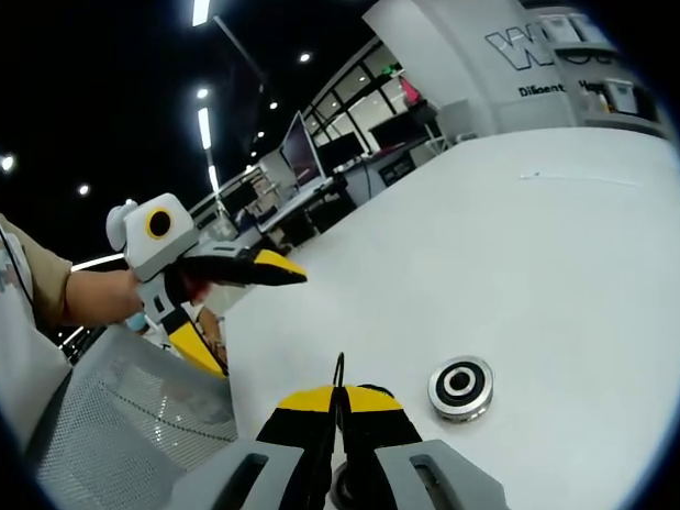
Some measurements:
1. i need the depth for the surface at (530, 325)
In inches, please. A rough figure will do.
5
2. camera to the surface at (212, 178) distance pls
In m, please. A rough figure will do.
3.98
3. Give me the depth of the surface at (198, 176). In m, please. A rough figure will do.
3.64
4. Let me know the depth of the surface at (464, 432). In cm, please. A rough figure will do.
9
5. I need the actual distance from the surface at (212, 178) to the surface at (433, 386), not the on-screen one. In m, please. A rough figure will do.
4.93
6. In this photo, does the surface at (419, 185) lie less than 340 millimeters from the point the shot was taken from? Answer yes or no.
No
